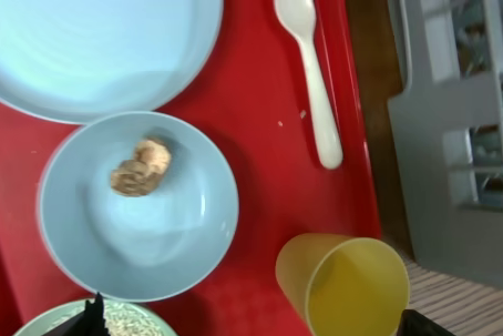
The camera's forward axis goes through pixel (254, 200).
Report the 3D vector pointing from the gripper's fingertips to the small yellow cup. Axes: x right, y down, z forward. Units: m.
(0.070, 0.024, 0.182)
